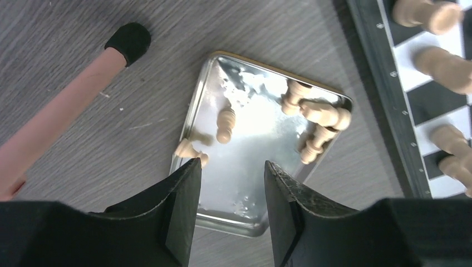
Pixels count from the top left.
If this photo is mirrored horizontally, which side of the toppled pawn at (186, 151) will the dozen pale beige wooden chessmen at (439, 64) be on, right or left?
left

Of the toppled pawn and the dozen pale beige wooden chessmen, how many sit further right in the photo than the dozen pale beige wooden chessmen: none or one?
none

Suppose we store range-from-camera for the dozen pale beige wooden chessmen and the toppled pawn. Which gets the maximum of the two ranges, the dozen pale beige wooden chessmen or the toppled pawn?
the toppled pawn

